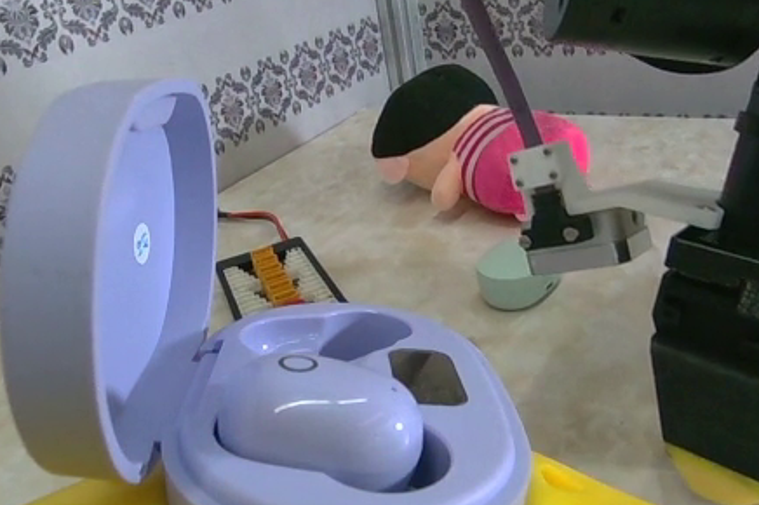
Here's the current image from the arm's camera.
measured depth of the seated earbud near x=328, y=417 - 2.7 inches
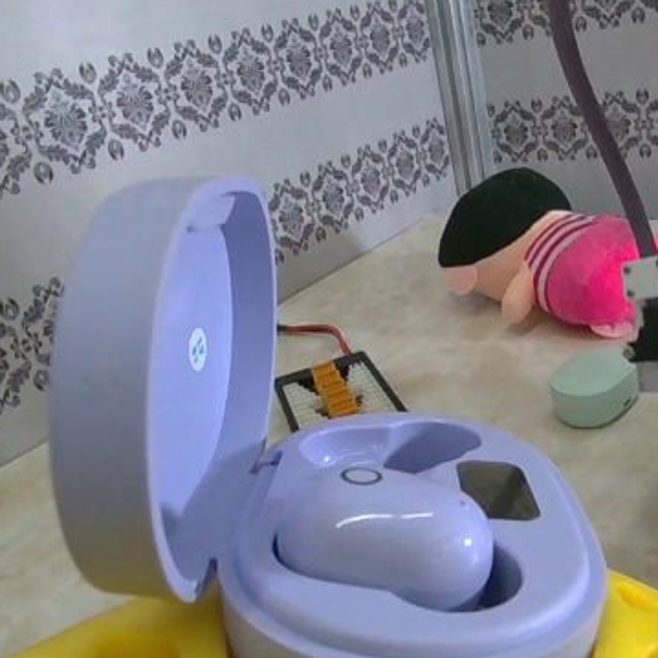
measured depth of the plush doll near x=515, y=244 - 20.8 inches
